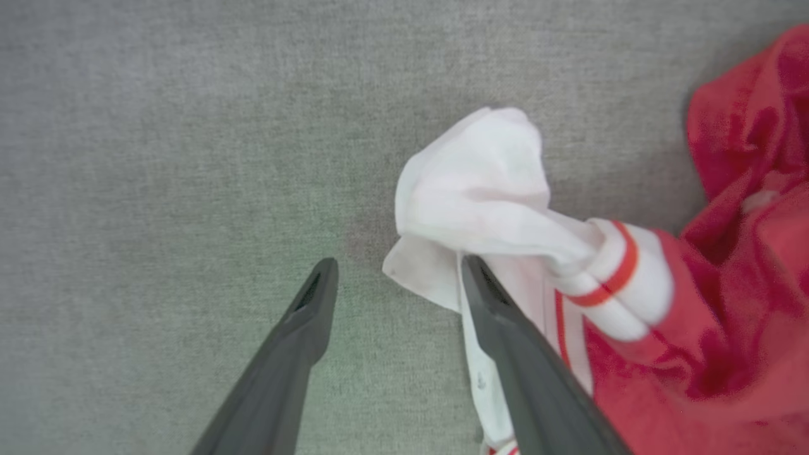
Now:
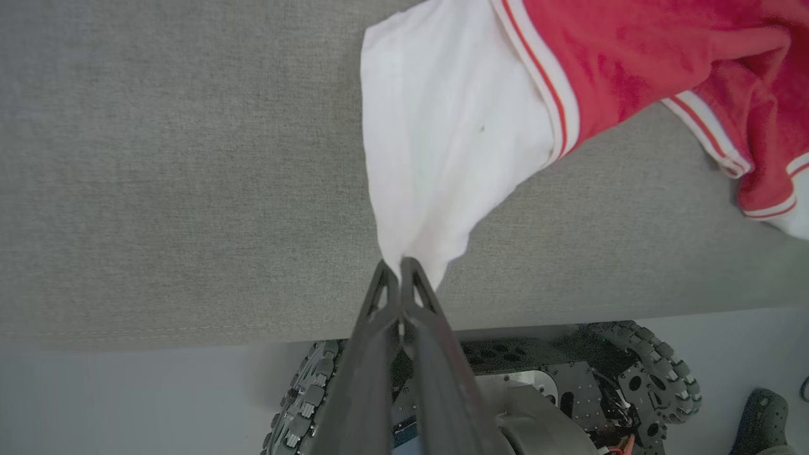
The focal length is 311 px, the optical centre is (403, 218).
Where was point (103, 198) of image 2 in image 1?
out of view
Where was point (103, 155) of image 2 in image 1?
out of view
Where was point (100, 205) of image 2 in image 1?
out of view
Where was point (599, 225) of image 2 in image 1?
out of view
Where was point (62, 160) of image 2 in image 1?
out of view
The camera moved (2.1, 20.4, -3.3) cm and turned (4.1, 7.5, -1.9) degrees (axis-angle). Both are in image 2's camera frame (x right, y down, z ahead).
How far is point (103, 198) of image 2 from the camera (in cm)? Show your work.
Match in image 1: out of view, so can't triangulate
Depth ~ 16.0 cm
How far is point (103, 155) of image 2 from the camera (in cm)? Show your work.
Match in image 1: out of view, so can't triangulate
Depth ~ 15.5 cm
